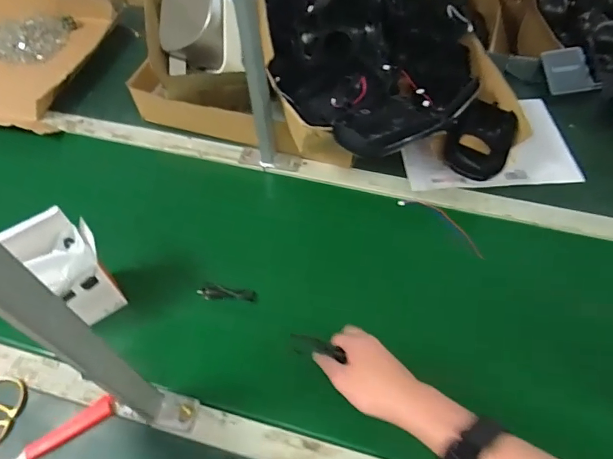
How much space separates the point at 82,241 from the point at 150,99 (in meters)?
0.387

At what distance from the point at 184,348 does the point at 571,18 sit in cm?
167.1

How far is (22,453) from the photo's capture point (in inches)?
20.45

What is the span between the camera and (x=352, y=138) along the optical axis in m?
0.593

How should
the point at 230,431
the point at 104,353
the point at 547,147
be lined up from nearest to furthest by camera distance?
the point at 104,353 < the point at 230,431 < the point at 547,147

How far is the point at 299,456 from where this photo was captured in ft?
1.717

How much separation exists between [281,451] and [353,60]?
565 mm

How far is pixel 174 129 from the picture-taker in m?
0.877

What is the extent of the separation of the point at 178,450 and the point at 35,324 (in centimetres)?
28.2

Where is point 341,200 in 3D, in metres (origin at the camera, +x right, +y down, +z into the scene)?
(0.065, -0.054, 0.822)

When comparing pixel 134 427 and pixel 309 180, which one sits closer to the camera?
pixel 134 427

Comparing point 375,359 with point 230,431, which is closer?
point 375,359

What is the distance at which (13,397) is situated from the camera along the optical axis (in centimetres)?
55.7

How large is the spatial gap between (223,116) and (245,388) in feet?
1.755

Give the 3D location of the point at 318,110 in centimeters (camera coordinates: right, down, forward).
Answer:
(1.9, -18.7, 69.4)

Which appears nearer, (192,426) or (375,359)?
(375,359)

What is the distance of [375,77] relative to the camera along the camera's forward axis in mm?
652

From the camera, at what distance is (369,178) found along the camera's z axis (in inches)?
29.80

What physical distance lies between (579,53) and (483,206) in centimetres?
41.0

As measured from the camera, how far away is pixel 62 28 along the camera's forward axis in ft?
3.411

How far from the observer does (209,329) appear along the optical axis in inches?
31.04

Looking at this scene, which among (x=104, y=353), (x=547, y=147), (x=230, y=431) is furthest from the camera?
(x=547, y=147)

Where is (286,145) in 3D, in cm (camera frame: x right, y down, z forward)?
(-3.6, -15.1, 79.1)
